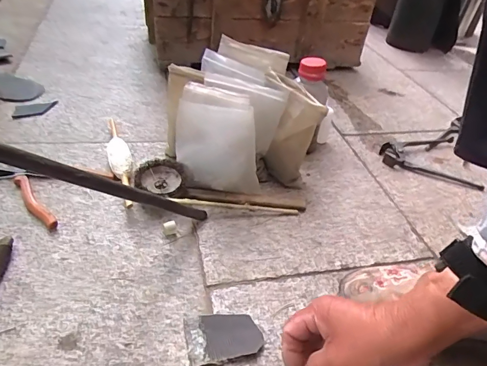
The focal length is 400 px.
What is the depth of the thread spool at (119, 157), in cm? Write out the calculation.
Edges: (109, 120), (132, 203)
Physical size: about 13.4 cm
Size in pixels = sqrt((132 - 109)^2 + (203 - 120)^2) = 86 px
Distance = focal length * physical size / size in pixels = 400 * 13.4 / 86 = 62.3 cm
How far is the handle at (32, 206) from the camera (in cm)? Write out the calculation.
Edges: (15, 176), (53, 230)
Physical size: about 8.5 cm
Size in pixels = sqrt((53 - 15)^2 + (230 - 176)^2) = 66 px
Distance = focal length * physical size / size in pixels = 400 * 8.5 / 66 = 51.5 cm
